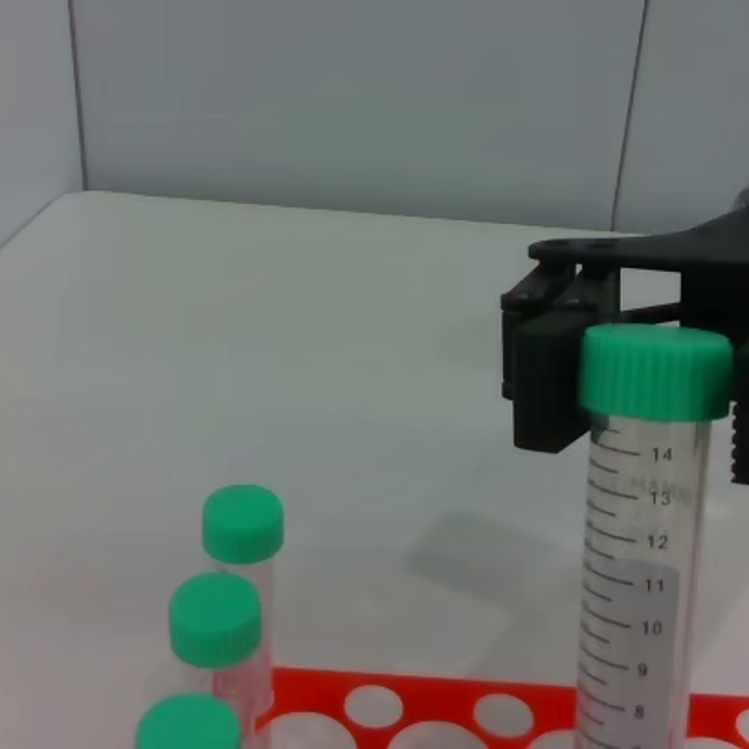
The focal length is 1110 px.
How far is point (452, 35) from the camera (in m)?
0.76
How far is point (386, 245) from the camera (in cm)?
75.1
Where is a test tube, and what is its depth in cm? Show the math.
Location: (217, 621)
Edge pixels: (182, 663), (255, 659)
Apparent span = sqrt((255 - 182)^2 + (663 - 659)^2) = 73 px
Actual span: about 1.7 cm
Distance from the camera = focal length * actual span / apparent span = 1110 * 1.7 / 73 = 25.8 cm
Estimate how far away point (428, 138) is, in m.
0.79
